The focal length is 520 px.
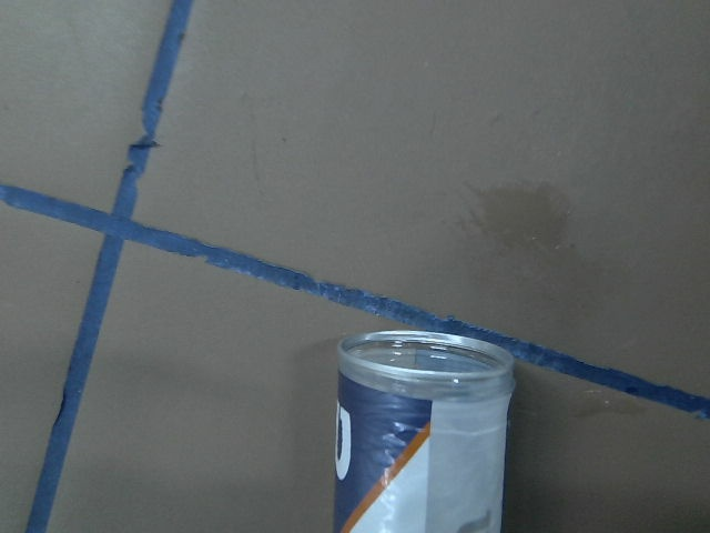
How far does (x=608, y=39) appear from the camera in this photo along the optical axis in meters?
0.25

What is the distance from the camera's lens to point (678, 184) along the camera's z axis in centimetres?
25.7

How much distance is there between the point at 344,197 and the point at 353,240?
0.072 feet

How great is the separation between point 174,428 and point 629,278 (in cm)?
24.3

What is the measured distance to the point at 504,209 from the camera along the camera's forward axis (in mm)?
258

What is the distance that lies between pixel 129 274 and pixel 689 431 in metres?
0.30

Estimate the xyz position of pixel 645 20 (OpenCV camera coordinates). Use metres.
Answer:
(0.143, -0.123, 0.253)

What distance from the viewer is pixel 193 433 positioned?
0.26 metres

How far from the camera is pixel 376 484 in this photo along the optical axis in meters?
0.20

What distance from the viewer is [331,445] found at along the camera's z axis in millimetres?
264

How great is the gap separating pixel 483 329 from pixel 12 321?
9.33 inches

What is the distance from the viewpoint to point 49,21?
0.824ft

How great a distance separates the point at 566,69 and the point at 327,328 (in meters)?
0.17

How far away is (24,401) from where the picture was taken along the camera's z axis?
262 mm

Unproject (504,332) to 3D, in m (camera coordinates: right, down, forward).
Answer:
(0.075, 0.032, 0.261)

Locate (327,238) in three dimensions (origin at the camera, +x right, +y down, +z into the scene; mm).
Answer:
(-14, -16, 258)

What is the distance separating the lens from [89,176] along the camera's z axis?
0.26 meters

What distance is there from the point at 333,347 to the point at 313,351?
0.034ft
